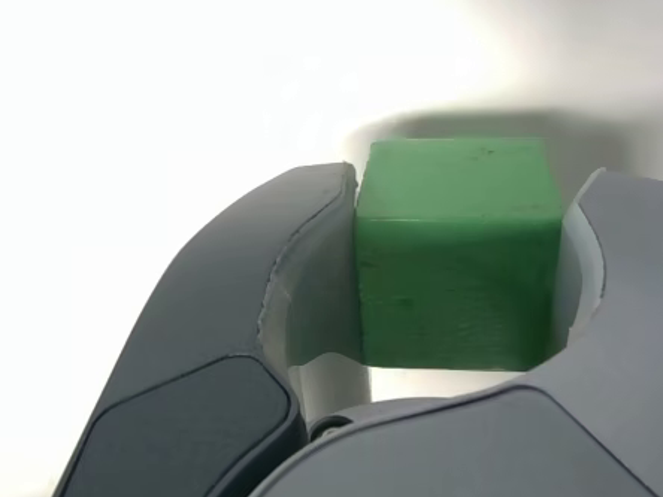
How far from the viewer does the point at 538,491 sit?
53 mm

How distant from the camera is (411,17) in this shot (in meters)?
0.157

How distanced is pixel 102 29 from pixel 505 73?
4.78 inches

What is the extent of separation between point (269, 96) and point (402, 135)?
42 millimetres

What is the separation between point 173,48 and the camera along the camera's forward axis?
0.176m

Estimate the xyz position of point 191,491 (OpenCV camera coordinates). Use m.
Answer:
(-0.015, 0.025, 0.062)

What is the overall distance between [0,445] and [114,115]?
0.206 m

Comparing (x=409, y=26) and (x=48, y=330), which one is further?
(x=48, y=330)

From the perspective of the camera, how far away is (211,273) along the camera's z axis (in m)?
0.089

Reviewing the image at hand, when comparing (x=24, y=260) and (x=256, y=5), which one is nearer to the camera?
(x=256, y=5)

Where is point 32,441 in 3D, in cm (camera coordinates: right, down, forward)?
(-14.8, 9.5, 29.7)

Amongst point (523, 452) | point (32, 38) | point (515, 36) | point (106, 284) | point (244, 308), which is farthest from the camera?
point (106, 284)

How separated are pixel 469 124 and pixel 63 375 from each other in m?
0.210

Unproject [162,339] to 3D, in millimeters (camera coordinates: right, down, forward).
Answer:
(-23, 12, 80)

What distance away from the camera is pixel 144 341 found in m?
0.081

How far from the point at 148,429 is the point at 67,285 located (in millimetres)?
188

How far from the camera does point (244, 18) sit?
0.167 m

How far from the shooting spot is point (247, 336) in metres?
0.078

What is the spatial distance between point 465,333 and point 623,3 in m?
0.098

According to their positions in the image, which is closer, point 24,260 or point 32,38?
point 32,38

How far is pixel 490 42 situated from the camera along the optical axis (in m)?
0.156

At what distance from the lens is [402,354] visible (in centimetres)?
12.0

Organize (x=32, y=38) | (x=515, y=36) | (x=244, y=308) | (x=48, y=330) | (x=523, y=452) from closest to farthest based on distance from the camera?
(x=523, y=452) < (x=244, y=308) < (x=515, y=36) < (x=32, y=38) < (x=48, y=330)
